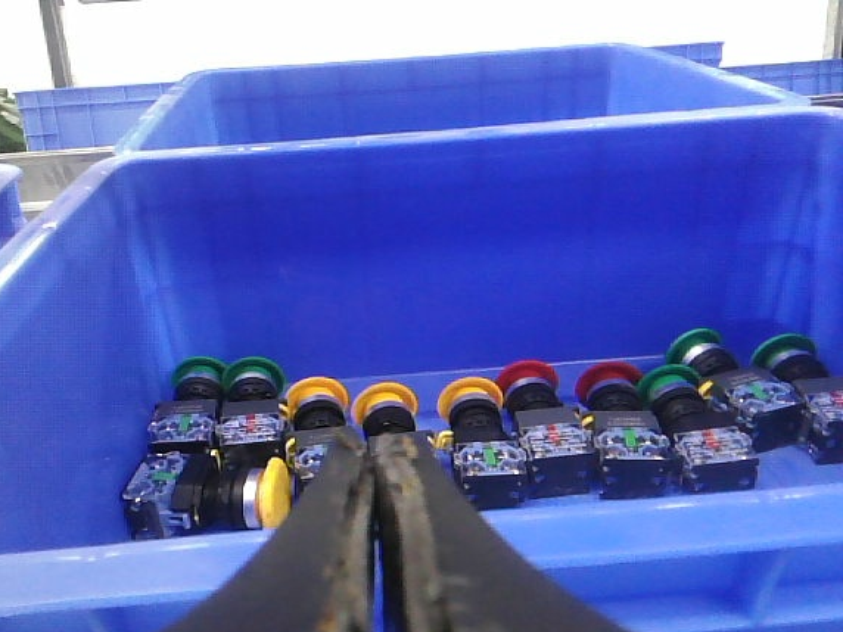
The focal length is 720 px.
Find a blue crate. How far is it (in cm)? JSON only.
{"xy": [232, 106], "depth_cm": 69.1}
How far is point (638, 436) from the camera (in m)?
0.376
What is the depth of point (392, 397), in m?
0.409
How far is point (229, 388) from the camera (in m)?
0.431
